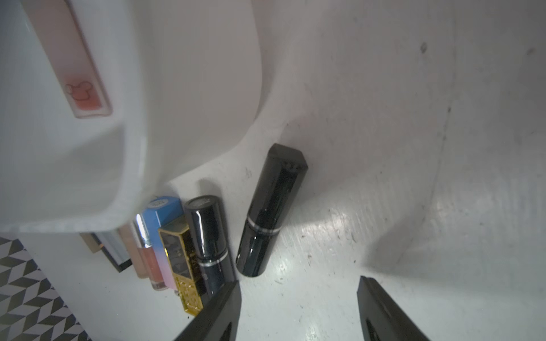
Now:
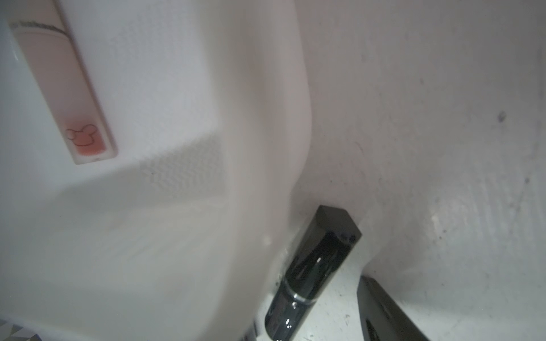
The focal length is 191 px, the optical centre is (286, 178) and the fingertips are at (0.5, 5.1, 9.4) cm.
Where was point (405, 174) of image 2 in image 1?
[347, 111]
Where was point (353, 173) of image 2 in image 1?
[305, 115]
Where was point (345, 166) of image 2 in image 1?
[298, 109]
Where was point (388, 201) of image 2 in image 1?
[335, 139]
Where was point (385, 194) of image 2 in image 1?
[332, 133]
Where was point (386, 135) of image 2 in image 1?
[330, 76]
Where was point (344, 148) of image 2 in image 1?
[296, 91]
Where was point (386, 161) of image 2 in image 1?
[331, 100]
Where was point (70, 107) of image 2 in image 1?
[68, 64]
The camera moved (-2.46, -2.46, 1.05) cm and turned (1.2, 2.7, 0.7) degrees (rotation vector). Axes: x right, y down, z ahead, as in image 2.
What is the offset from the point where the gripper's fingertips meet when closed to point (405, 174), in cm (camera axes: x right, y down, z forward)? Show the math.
Same point in image 1: (347, 111)
Lens distortion: small
Without the rotation = (347, 111) rotated by (-1.2, -2.7, -0.7) degrees = (336, 116)
Parallax in x = 336 − 405 = -69 px
Pixels from centre = 336 − 286 = 50 px
Depth = (focal length × move right − pixels from centre × move ahead) / parallax = (191 × (-2.46) − 50 × 1.05) / (-69) = (-469.86 − 52.5) / (-69) = -522.36 / (-69) = 7.6 cm
Right of the camera = (x − centre x) × depth / focal length = (405 − 286) × 7.6 / 191 = 4.7 cm
Down from the camera = (y − centre y) × depth / focal length = (174 − 178) × 7.6 / 191 = -0.2 cm
Offset = (right, down, depth) − fingertips = (4.7, -0.2, 7.6) − (0.5, 5.1, 9.4) = (4.2, -5.3, -1.8) cm
Between the fingers? no
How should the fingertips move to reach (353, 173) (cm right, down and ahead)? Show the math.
Same point in image 1: (305, 115)
Lens distortion: small
Without the rotation = (305, 115) rotated by (-1.2, -2.7, -0.7) degrees = (295, 119)
Parallax in x = 295 − 353 = -58 px
Pixels from centre = 295 − 286 = 9 px
Depth = (focal length × move right − pixels from centre × move ahead) / parallax = (191 × (-2.46) − 9 × 1.05) / (-58) = (-469.86 − 9.45) / (-58) = -479.31 / (-58) = 8.3 cm
Right of the camera = (x − centre x) × depth / focal length = (353 − 286) × 8.3 / 191 = 2.9 cm
Down from the camera = (y − centre y) × depth / focal length = (173 − 178) × 8.3 / 191 = -0.2 cm
Offset = (right, down, depth) − fingertips = (2.9, -0.2, 8.3) − (0.5, 5.1, 9.4) = (2.4, -5.3, -1.1) cm
Between the fingers? no
